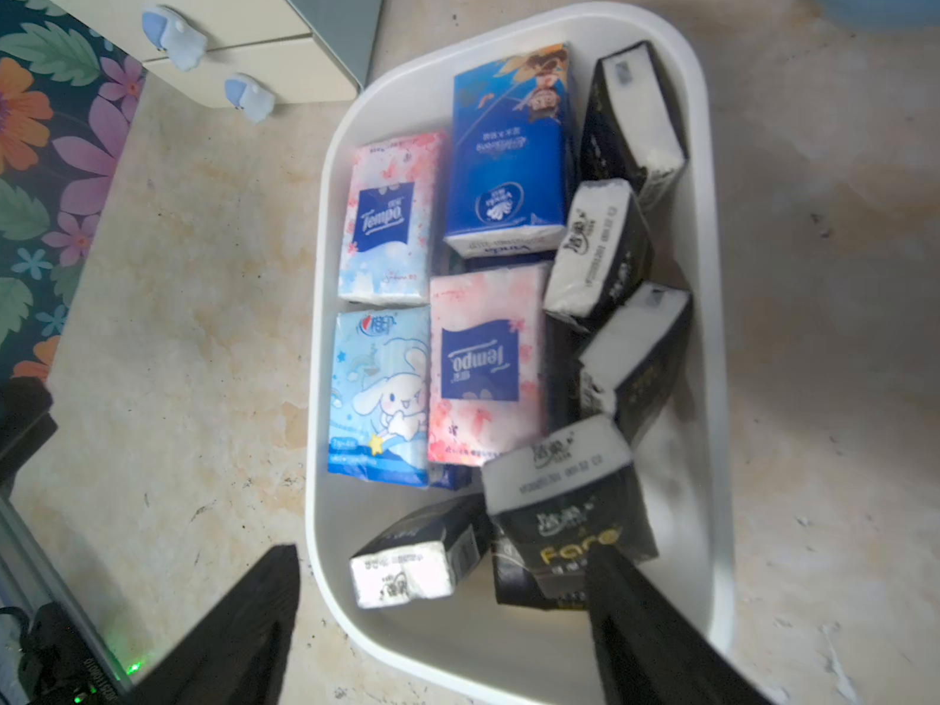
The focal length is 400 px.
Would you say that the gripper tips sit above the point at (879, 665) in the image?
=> yes
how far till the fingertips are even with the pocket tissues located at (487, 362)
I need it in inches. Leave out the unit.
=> 2.8
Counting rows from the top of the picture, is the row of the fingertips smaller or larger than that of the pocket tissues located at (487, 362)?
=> larger
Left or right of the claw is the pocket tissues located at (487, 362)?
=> right
